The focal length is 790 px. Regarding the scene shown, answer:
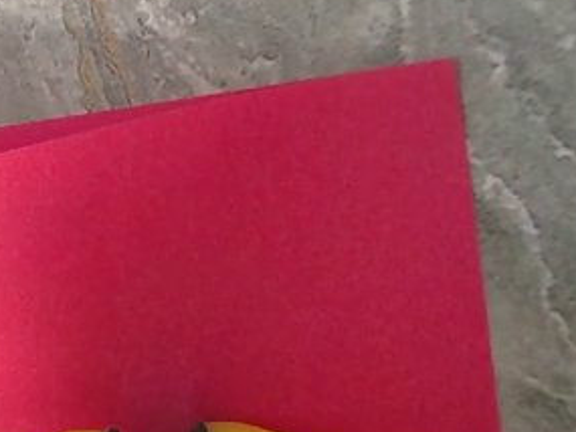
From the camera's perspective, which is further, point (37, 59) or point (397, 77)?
point (37, 59)

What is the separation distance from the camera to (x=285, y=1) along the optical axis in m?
0.080

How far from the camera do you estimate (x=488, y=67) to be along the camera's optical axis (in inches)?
2.91

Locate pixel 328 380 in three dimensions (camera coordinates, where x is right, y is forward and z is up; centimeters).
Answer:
(0.4, 8.6, -1.7)

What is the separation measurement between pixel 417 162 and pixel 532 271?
0.55 inches

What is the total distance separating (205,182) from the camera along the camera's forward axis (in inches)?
3.27

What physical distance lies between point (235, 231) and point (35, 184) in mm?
25

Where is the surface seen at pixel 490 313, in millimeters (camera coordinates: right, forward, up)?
(19, 79, -9)

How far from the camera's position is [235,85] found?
84 mm

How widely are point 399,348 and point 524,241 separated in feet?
0.054

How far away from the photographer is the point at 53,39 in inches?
3.67

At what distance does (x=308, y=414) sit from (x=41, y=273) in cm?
3.5

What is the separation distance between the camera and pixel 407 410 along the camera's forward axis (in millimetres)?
84

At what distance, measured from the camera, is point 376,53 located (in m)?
0.078

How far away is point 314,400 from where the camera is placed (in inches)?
3.43

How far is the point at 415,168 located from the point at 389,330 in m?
0.017

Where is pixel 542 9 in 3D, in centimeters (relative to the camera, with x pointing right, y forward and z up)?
(2.2, 7.1, 1.8)

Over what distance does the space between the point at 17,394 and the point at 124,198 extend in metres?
0.034

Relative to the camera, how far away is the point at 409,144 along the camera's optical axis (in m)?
0.076
